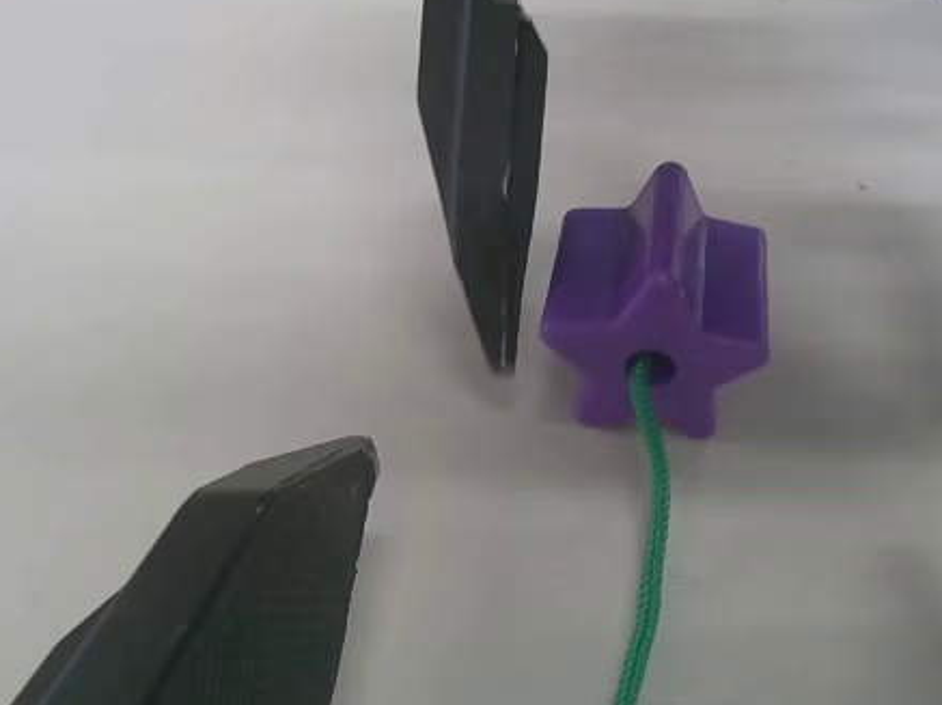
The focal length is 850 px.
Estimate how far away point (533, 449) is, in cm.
12.8
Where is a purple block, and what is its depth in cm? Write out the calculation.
Location: (656, 326)
Edges: (550, 285), (767, 310)
Apparent size = sqrt((767 - 550)^2 + (310 - 285)^2) = 218 px
True size: about 3.1 cm
Depth = focal length * true size / apparent size = 850 * 3.1 / 218 = 12.1 cm
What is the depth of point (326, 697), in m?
0.084
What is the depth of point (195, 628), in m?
0.061
